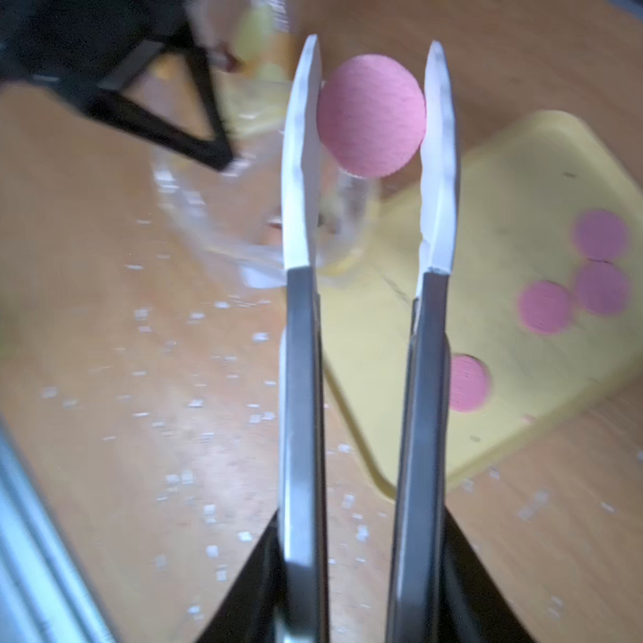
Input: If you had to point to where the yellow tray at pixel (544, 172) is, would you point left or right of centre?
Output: Right
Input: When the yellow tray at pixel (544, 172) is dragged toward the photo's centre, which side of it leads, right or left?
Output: Left
